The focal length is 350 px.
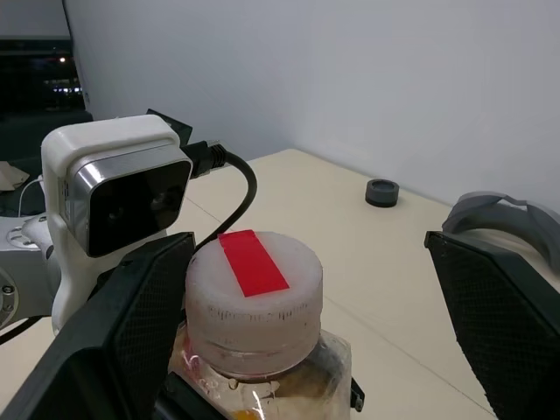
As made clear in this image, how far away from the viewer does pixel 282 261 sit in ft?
0.34

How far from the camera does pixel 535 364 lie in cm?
6.1

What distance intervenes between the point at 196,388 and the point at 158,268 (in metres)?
0.05

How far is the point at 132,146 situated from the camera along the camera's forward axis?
12.9cm

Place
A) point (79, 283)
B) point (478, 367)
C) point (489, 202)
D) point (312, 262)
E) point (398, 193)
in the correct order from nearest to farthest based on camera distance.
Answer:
point (478, 367) → point (312, 262) → point (79, 283) → point (489, 202) → point (398, 193)

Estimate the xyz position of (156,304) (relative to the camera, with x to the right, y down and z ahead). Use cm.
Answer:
(-2.7, 2.0, 7.4)

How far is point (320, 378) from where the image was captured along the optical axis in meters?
0.10

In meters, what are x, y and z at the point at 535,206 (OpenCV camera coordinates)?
(0.382, -0.006, 0.510)

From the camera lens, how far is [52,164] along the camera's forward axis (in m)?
0.12

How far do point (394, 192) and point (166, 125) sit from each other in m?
0.59

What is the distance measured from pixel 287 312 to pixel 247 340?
13 mm

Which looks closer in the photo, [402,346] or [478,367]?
[478,367]

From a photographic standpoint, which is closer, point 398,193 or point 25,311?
point 25,311

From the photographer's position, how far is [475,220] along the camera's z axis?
55.5 centimetres

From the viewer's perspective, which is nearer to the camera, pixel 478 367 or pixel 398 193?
pixel 478 367

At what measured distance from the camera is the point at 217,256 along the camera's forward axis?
105mm

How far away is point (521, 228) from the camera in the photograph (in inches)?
20.68

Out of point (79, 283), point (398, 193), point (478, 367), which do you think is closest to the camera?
point (478, 367)

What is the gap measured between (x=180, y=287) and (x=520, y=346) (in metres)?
0.07

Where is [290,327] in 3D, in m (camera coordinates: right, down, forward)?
(0.003, 0.032, 0.093)

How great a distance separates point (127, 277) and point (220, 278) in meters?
0.03

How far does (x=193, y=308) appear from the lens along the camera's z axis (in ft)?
0.31

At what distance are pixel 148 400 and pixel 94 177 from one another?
0.245ft
